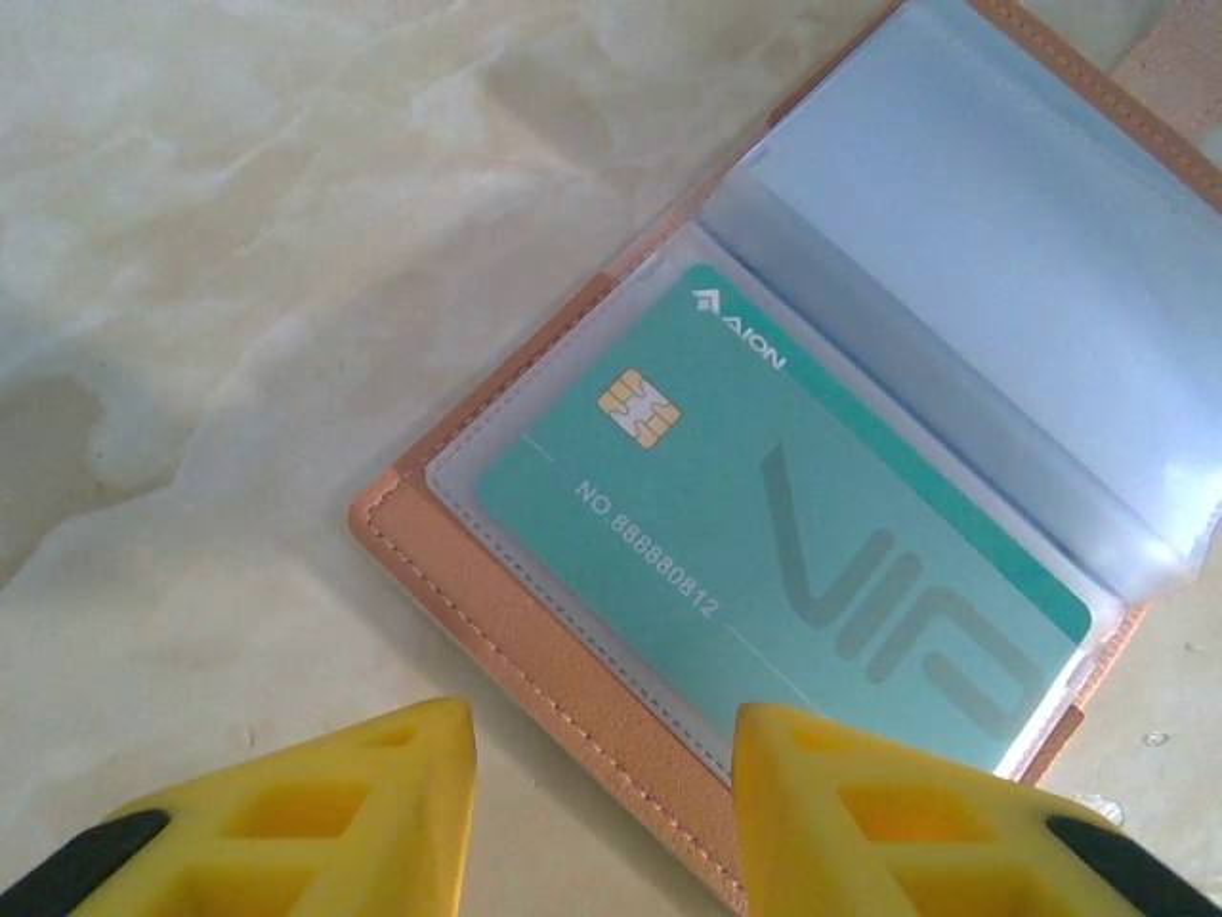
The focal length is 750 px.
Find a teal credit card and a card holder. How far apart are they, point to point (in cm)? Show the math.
Teal credit card: pixel (715, 495), depth ≈ 11.4 cm
Card holder: pixel (961, 239), depth ≈ 12.7 cm
Difference in the image plane ≈ 6.2 cm
Depth difference = 12.7 − 11.4 = 1.3 cm
Total distance = √(difference in the image plane² + depth difference²) = √(6.2² + 1.3²) = 6.3 cm
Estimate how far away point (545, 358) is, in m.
0.12
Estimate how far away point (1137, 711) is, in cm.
12.2
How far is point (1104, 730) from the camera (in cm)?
12.0
